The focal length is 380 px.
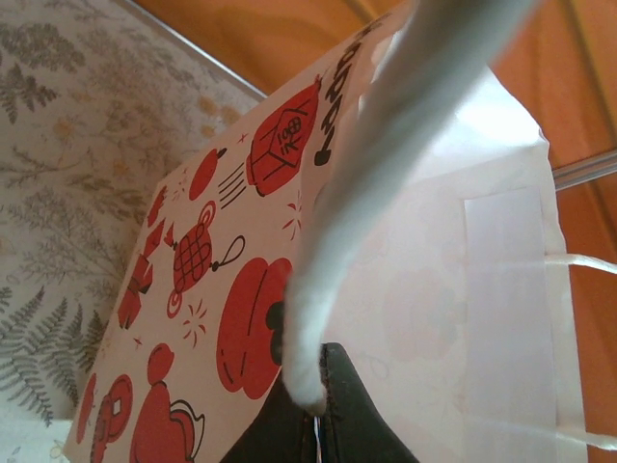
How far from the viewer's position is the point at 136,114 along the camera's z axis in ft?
1.323

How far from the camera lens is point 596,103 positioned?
0.633 metres

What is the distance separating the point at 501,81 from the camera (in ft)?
1.972

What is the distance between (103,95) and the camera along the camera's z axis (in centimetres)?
38.1

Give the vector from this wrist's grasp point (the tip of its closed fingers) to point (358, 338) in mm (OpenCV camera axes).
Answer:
(26, 29, 120)

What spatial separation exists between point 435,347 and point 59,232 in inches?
12.04

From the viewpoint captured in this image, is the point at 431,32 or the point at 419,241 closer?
the point at 431,32

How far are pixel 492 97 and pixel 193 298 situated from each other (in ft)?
0.517

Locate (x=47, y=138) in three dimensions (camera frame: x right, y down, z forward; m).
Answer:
(-0.231, -0.081, 0.329)

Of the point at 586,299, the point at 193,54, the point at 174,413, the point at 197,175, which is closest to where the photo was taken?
the point at 174,413

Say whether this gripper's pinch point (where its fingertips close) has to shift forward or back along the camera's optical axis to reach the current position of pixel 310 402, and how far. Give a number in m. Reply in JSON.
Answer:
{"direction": "back", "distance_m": 0.033}

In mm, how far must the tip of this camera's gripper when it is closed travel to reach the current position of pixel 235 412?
36

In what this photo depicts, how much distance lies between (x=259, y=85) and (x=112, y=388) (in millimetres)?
512

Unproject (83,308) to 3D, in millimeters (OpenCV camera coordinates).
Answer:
(-188, 65, 310)

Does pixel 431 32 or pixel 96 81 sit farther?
pixel 96 81

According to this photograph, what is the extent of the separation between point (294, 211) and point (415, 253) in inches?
4.75

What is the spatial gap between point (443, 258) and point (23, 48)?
0.401m

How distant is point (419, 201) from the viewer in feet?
0.731

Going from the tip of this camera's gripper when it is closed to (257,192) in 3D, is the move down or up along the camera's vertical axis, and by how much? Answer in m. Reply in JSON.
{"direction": "up", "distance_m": 0.048}

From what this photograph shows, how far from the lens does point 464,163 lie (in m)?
0.208

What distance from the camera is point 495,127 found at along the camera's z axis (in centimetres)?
18.5

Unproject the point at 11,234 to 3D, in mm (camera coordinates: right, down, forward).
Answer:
(-231, 4, 288)

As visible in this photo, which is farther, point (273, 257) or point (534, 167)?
point (534, 167)

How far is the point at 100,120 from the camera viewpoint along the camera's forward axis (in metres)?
0.371

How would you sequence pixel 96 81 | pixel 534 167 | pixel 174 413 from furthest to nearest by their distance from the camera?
pixel 96 81 → pixel 534 167 → pixel 174 413

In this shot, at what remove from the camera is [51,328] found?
290 millimetres

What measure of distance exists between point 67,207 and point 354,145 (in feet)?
1.006
